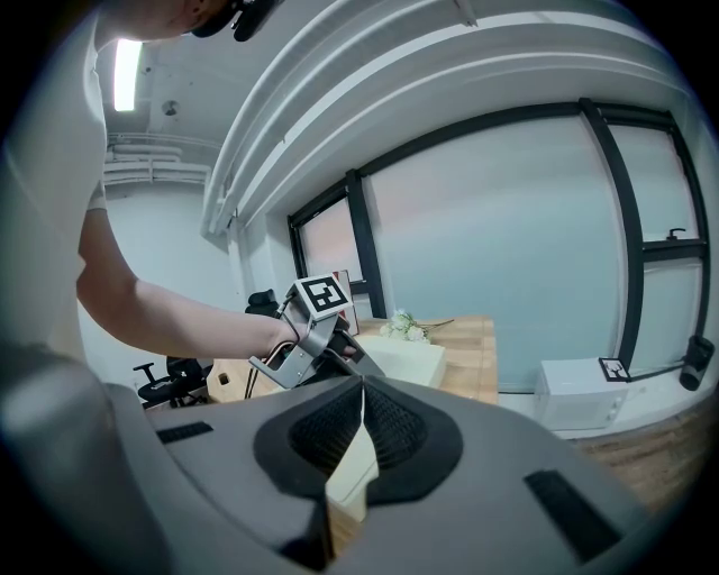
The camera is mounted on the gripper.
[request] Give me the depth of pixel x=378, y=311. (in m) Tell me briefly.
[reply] 1.25 metres.
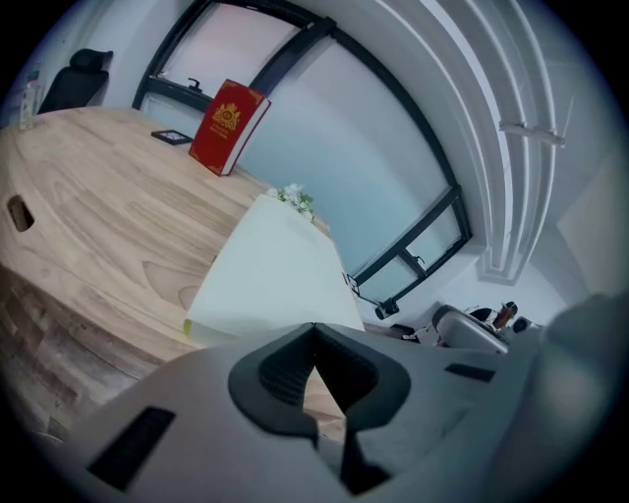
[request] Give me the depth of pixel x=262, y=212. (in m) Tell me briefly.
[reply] 0.28 metres.
